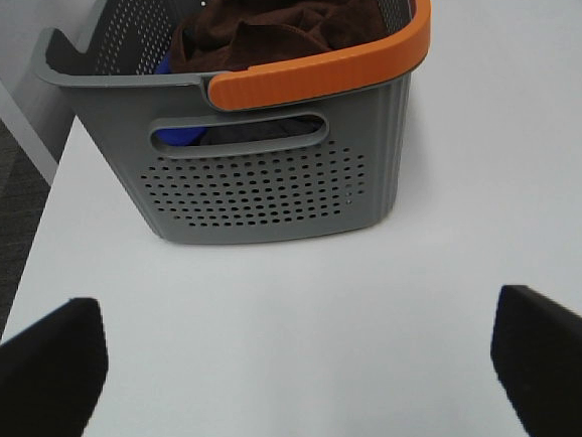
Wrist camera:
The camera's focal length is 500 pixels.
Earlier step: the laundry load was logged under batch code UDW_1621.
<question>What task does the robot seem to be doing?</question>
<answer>Handling laundry from a basket</answer>
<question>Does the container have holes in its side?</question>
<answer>Yes, many small holes</answer>
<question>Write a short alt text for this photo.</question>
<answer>A gray plastic basket with an orange handle holds dark fabric on a white surface.</answer>
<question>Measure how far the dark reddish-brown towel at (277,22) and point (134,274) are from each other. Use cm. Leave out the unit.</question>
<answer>30.0</answer>
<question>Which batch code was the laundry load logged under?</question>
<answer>UDW_1621</answer>
